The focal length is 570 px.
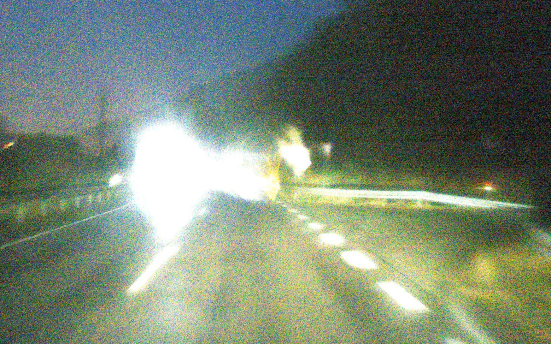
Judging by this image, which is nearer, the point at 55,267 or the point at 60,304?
the point at 60,304

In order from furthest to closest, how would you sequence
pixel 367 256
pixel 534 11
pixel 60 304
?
pixel 367 256, pixel 534 11, pixel 60 304

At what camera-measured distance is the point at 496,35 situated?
8640 mm

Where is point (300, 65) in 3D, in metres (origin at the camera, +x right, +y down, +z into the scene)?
(1.61, -6.46, 36.36)

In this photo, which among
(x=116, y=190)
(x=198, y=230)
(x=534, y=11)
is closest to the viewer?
(x=534, y=11)

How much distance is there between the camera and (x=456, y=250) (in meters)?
10.9

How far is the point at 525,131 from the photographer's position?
80.8 feet

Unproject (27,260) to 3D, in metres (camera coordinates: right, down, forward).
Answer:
(-4.27, 1.46, 9.82)

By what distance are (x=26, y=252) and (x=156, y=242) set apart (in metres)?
2.55

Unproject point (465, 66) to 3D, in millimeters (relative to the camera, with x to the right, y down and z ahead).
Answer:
(9838, -5203, 29519)

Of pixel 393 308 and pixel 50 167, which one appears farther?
pixel 50 167

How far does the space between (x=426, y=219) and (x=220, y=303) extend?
1257 cm

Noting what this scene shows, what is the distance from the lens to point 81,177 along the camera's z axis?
83.6 ft

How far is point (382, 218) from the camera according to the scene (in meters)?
18.7

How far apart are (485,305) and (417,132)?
2883 cm

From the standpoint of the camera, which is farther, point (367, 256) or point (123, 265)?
point (367, 256)

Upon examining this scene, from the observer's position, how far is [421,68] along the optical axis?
30931 millimetres

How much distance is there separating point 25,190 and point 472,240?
13791 mm

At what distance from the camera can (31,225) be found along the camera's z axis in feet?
49.8

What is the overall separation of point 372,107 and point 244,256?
26101 millimetres

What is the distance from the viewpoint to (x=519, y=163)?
25.5 m

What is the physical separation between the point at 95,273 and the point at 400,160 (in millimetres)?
25962

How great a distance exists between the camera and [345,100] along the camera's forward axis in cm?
3570
